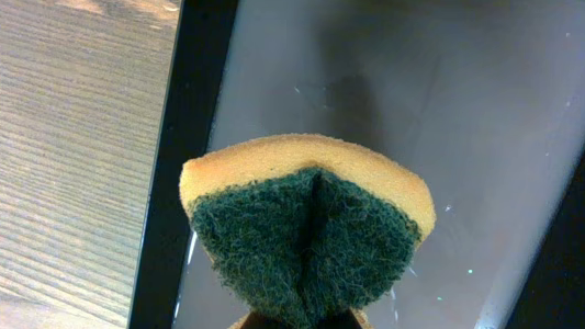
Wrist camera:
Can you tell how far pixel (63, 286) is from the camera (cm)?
22.1 centimeters from the camera.

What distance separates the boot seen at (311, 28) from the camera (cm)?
This photo doesn't show any boot.

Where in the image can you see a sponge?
(311, 235)

